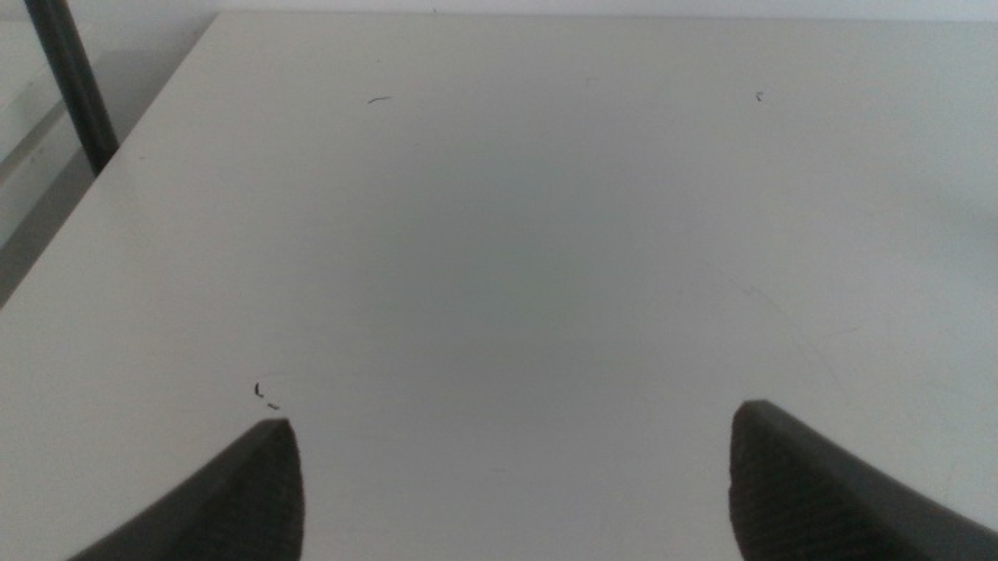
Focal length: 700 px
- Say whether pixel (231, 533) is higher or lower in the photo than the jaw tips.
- Pixel (231, 533) is lower in the photo.
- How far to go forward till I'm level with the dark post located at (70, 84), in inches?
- The dark post located at (70, 84): 12.1 in.
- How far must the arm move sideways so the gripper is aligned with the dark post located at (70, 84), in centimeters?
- Probably 23.9 cm to the left.
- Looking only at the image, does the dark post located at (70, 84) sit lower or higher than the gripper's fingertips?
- In the image, the dark post located at (70, 84) appears higher than the gripper's fingertips.
